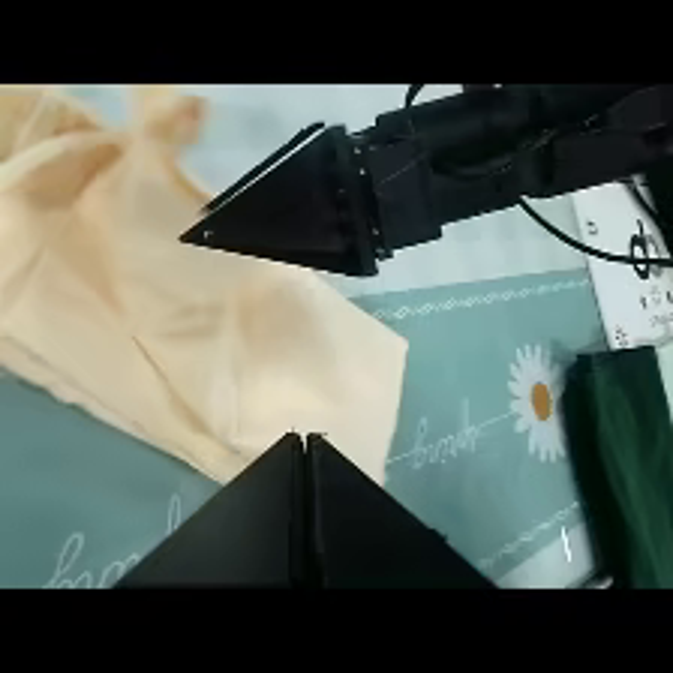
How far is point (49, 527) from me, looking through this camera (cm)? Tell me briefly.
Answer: The camera's distance to point (49, 527) comes out to 37.9 cm.
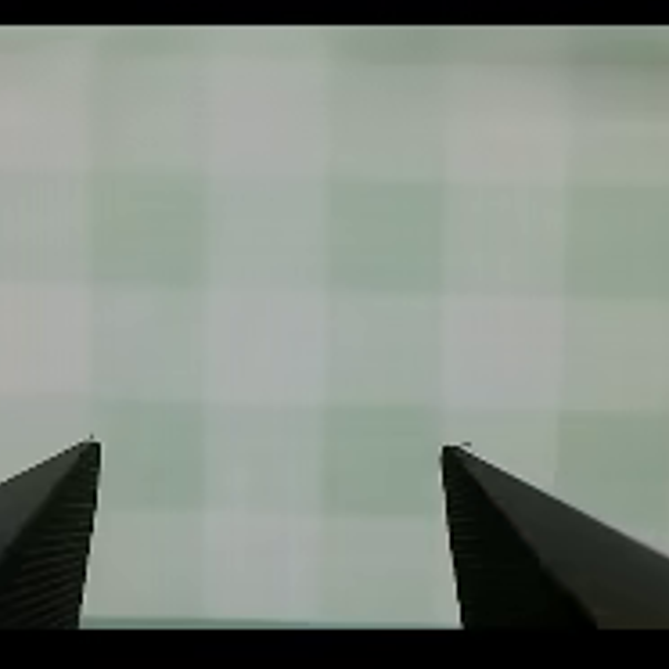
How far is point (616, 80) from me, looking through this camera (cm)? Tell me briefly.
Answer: The camera's distance to point (616, 80) comes out to 28.7 cm.
